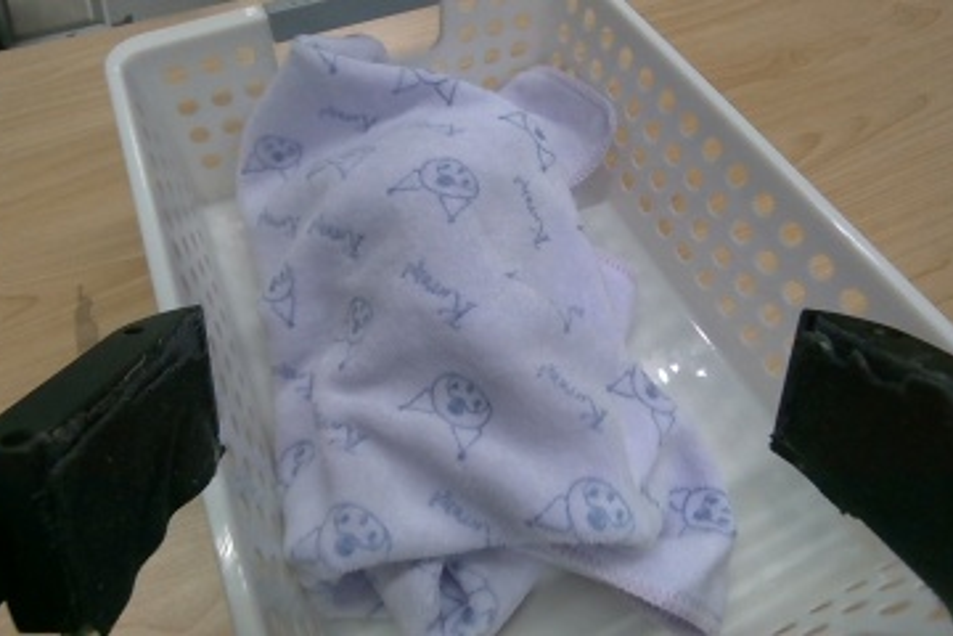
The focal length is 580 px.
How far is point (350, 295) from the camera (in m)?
0.205
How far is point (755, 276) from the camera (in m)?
0.221
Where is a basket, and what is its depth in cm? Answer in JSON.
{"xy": [739, 245], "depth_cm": 22.3}
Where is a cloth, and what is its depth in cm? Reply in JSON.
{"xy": [493, 457], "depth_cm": 16.9}
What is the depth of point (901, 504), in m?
0.070
